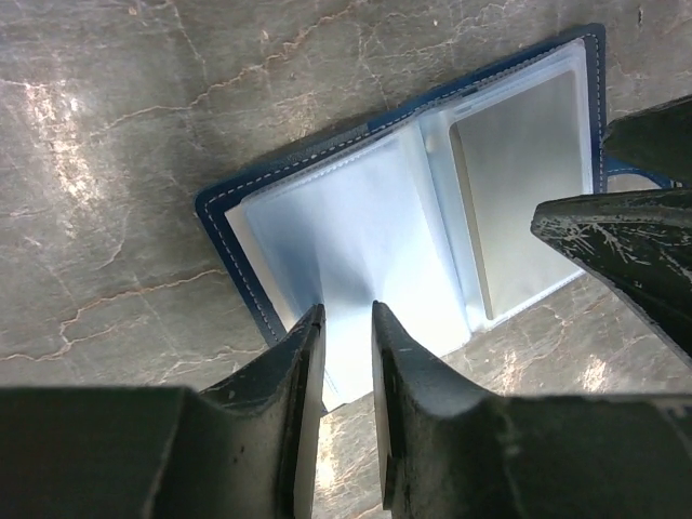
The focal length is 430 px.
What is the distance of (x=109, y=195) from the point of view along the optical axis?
0.387ft

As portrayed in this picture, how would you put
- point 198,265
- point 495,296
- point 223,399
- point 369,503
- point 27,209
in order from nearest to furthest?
point 223,399 < point 27,209 < point 198,265 < point 495,296 < point 369,503

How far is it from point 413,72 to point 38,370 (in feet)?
0.493

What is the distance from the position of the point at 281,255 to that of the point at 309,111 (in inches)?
1.83

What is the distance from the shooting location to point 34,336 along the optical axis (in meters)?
0.124

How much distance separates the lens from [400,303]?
0.532ft

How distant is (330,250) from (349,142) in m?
0.036

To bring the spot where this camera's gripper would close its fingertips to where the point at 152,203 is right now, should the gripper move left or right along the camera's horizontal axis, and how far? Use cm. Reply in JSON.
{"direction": "left", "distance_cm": 5.6}

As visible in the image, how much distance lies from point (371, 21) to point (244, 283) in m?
0.092

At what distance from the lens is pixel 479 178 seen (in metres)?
0.153

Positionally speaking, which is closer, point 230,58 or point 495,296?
point 230,58

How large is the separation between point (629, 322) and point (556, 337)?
0.057 meters

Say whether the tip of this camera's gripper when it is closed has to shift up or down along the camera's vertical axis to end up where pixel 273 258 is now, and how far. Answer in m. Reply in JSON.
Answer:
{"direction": "up", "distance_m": 0.020}

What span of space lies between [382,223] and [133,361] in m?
0.095

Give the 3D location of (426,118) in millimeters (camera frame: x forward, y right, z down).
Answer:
(139, 24, -47)

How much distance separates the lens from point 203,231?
0.431 ft

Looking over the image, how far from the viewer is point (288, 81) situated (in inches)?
4.90

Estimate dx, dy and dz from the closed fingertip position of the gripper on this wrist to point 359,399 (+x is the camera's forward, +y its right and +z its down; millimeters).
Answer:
(34, 5, 40)

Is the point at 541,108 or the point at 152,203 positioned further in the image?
the point at 541,108

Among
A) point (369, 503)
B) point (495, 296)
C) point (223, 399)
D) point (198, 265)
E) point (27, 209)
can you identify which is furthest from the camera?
point (369, 503)

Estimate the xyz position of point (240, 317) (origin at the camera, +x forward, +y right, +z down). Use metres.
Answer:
(0.147, -0.039, 0.020)

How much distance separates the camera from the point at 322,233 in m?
0.141

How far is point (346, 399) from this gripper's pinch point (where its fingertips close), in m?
0.048

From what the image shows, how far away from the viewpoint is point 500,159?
6.03 inches

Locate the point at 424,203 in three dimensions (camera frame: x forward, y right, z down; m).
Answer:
(0.150, 0.025, -0.020)

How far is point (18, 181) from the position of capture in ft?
0.357

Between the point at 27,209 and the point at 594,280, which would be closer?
the point at 27,209
